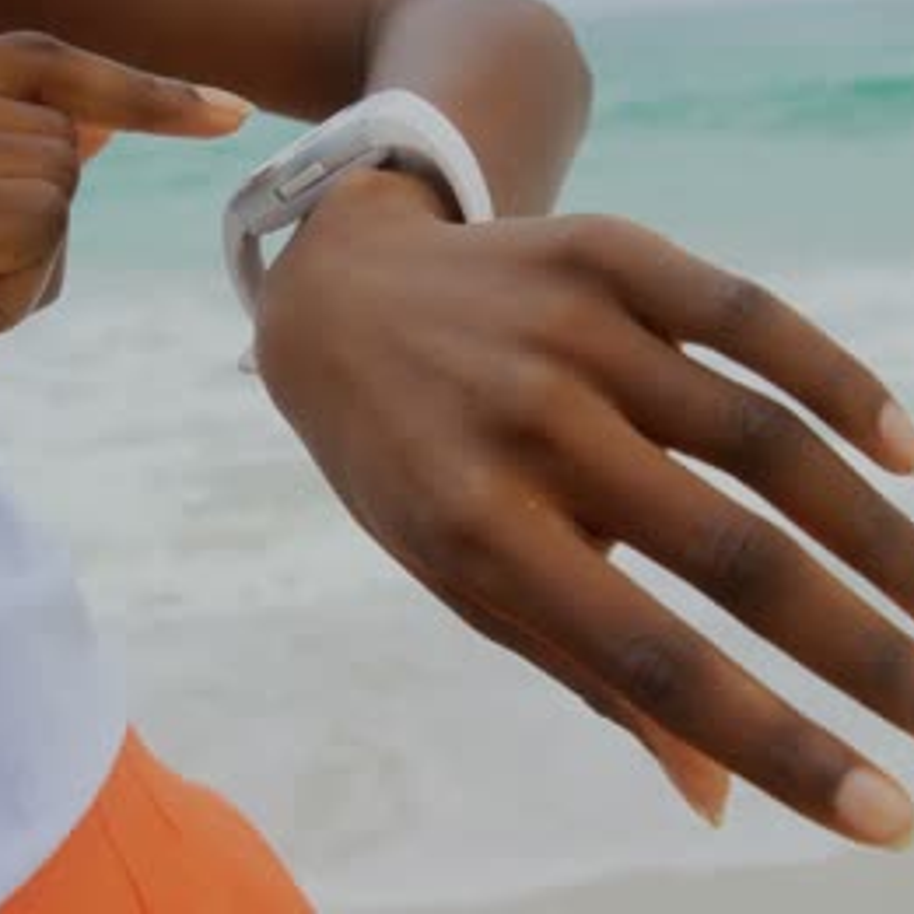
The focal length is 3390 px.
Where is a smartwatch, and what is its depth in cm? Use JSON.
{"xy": [341, 155], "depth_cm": 72.6}
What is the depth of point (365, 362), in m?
0.645
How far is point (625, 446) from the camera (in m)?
0.604
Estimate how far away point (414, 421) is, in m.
0.628
